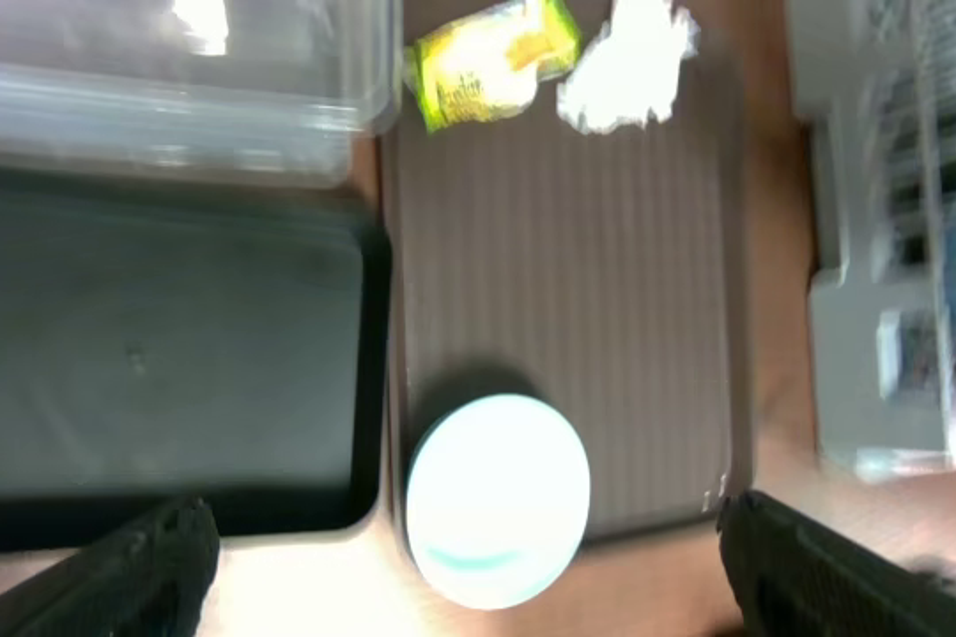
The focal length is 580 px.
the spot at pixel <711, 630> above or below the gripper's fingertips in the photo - below
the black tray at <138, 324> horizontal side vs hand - left
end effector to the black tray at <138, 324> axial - 21.6 centimetres
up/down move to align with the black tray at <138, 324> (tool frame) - down 7.2 centimetres
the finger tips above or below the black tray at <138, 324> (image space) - below
